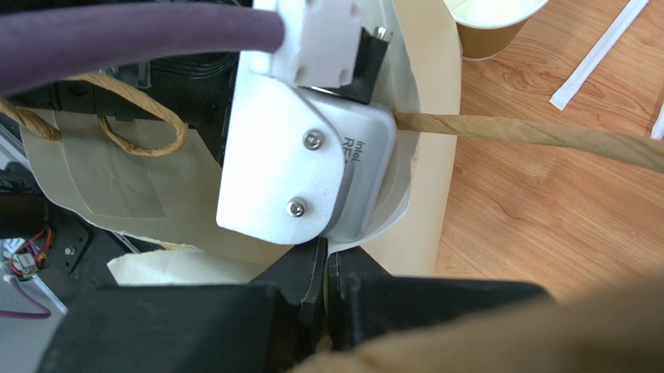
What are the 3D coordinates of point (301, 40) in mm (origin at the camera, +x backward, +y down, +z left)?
(-64, -28, 5)

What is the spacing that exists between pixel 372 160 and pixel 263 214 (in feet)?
0.113

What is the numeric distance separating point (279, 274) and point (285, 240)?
15mm

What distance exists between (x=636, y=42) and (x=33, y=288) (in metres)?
0.759

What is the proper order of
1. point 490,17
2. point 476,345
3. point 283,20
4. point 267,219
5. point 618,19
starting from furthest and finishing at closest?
point 618,19 → point 490,17 → point 267,219 → point 283,20 → point 476,345

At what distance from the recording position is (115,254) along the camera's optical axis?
0.438 m

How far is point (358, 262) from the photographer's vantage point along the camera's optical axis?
91 millimetres

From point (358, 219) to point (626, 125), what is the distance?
315 mm

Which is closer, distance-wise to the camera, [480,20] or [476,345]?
[476,345]

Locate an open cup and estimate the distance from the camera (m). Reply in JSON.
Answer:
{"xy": [491, 35], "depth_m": 0.253}

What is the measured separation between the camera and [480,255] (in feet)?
1.020

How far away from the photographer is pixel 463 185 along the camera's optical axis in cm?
31.9

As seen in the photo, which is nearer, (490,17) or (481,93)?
(490,17)

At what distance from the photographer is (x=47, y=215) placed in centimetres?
46.2

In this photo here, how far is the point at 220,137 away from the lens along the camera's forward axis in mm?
146

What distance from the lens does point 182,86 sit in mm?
131

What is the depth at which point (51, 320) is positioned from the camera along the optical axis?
0.460m

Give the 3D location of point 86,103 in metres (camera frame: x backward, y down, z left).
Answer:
(-0.128, -0.032, 0.093)

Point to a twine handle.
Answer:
(133, 124)
